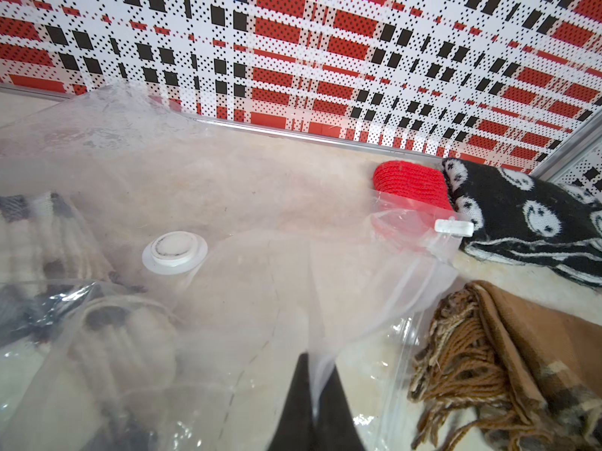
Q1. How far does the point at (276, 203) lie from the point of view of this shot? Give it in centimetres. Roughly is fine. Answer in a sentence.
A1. It's 36 centimetres away.

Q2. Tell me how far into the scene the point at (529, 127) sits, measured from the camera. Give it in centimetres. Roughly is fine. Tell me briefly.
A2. Estimated at 53 centimetres.

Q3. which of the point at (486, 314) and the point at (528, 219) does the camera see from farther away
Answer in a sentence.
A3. The point at (528, 219) lies farther out.

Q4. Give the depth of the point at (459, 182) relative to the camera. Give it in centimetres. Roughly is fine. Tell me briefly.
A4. Estimated at 40 centimetres.

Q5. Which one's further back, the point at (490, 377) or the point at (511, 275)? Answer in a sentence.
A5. My answer is the point at (511, 275).

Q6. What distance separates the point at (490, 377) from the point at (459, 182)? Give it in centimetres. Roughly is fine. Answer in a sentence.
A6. I'd say 27 centimetres.

